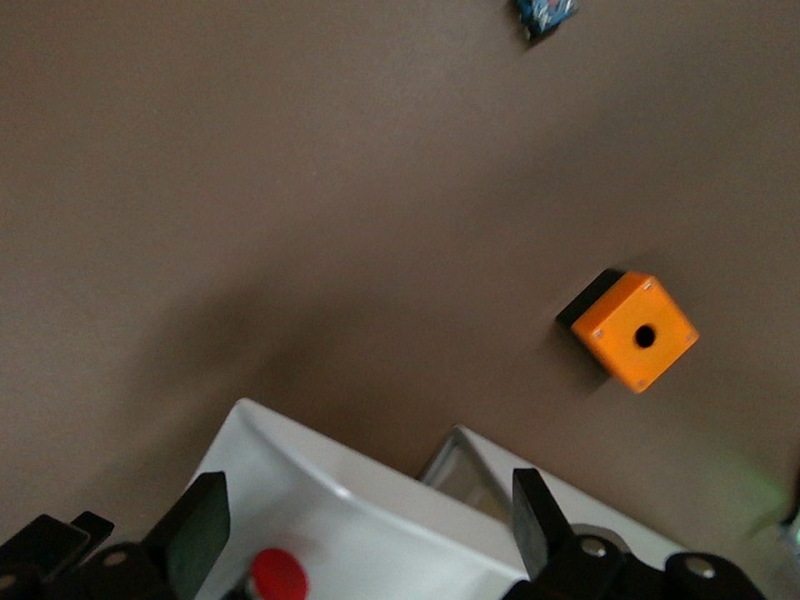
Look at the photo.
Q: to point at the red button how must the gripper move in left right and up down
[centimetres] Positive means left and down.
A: 6.0, 11.2
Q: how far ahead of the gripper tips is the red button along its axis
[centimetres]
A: 10.4
